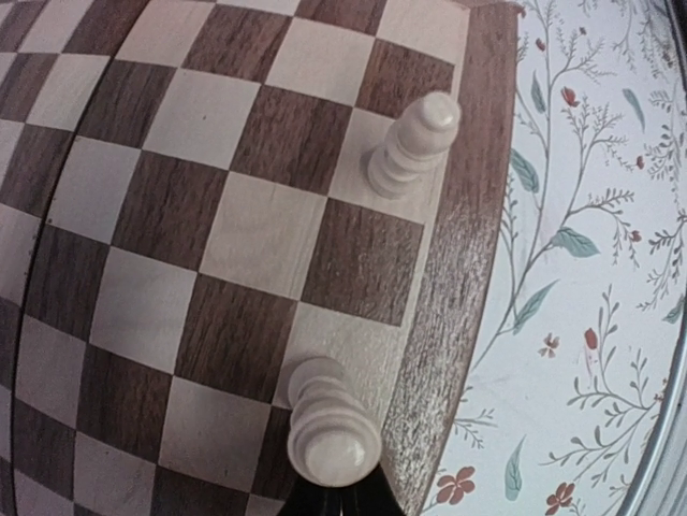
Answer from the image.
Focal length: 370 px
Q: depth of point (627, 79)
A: ~15.8 centimeters
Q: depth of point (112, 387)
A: ~9.0 centimeters
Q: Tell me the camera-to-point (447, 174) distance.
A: ~10.9 centimeters
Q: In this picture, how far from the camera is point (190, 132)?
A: ~10.1 centimeters
